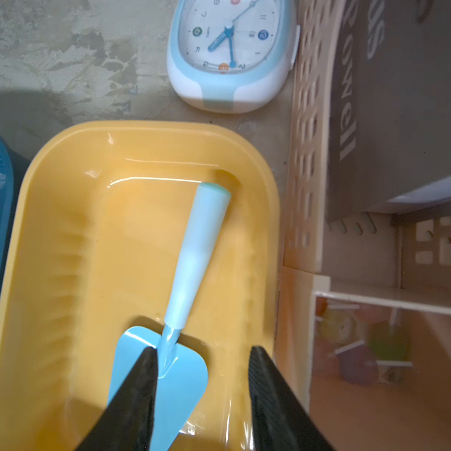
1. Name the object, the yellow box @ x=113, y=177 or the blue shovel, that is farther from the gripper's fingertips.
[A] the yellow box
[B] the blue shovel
A
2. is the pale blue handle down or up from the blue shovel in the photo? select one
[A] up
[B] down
A
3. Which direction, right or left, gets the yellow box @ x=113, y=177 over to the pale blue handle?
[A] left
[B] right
B
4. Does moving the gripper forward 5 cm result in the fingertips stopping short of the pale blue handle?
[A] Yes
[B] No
A
